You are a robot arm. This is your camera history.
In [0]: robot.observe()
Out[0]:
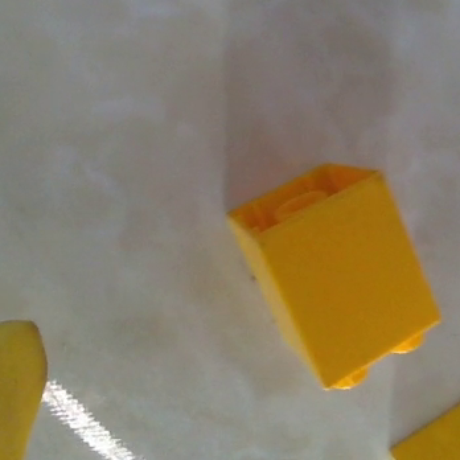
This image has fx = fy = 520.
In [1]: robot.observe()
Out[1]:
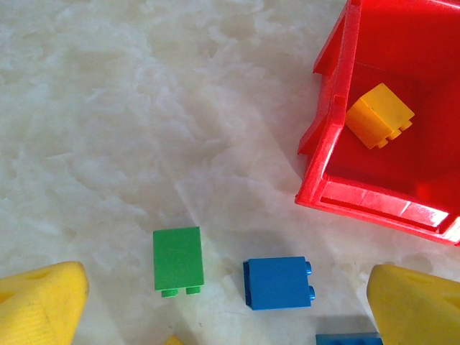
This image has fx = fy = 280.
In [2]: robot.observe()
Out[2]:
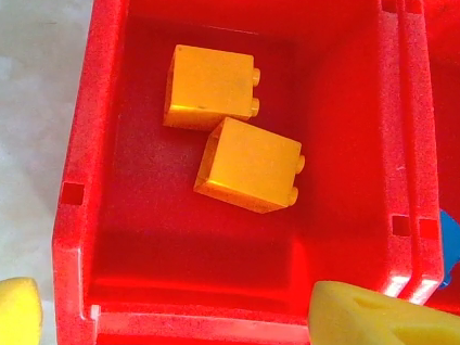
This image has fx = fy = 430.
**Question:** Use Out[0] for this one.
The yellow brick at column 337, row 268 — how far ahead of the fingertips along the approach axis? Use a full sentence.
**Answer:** The fingertips would draw even with the yellow brick at column 337, row 268 after a forward move of 0.8 inches.

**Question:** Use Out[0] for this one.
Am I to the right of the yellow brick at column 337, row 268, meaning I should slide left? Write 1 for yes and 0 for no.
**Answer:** 0

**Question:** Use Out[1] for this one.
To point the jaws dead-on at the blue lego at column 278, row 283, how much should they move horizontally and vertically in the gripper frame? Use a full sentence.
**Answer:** To face the blue lego at column 278, row 283 head-on, the hand should translate 1.3 inches right and 2.8 inches down.

